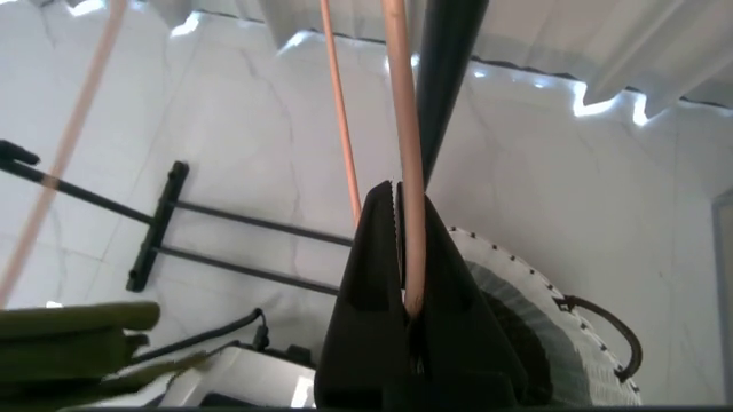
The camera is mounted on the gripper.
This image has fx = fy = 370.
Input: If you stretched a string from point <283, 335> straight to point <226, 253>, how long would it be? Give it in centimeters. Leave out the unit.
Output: 29.6
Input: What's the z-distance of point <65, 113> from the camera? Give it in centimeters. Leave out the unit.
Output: 126.5
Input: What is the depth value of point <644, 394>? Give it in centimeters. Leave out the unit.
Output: 95.4
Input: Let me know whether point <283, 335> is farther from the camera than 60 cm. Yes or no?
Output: Yes.
